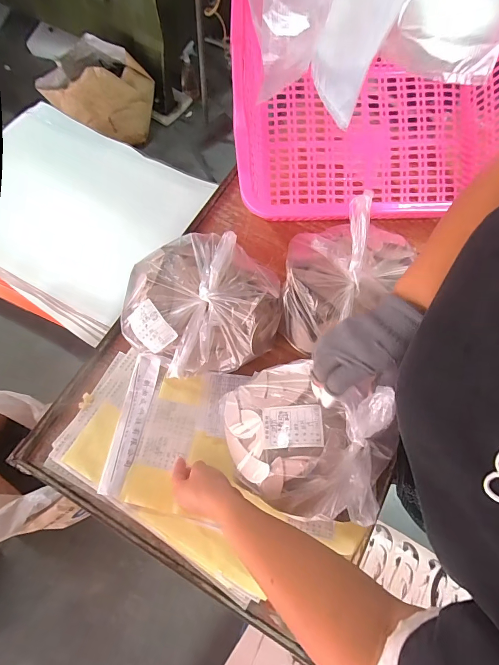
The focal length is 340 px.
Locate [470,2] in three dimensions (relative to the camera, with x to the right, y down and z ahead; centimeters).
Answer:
(19.0, -28.4, 29.4)

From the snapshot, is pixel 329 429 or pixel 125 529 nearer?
pixel 329 429

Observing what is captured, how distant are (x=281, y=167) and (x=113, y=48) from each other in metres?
1.348

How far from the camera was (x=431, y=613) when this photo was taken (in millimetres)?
237

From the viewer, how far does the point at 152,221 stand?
1.190 m

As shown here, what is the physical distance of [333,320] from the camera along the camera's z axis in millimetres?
514

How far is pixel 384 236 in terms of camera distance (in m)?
0.561

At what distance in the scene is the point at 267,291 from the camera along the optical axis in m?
0.498

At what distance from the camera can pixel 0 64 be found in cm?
171.3

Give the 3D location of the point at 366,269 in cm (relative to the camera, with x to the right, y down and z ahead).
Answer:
(17.4, -9.4, 50.7)

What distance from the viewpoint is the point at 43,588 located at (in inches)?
40.76

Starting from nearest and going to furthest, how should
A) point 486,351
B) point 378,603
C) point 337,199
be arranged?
point 486,351 → point 378,603 → point 337,199

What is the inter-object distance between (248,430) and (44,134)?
1324mm

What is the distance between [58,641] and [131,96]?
1.993 meters

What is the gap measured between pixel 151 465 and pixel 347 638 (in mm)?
320

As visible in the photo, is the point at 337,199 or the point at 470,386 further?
the point at 337,199

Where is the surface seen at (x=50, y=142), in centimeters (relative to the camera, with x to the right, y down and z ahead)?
(-69.4, -66.4, 119.2)

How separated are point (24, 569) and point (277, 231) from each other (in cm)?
124.3

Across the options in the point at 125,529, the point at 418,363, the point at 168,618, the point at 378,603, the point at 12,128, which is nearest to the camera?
the point at 418,363

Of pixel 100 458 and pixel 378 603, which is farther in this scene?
pixel 100 458

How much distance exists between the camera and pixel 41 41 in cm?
173.1

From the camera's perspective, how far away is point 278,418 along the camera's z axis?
0.406m

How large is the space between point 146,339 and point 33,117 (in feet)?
3.879
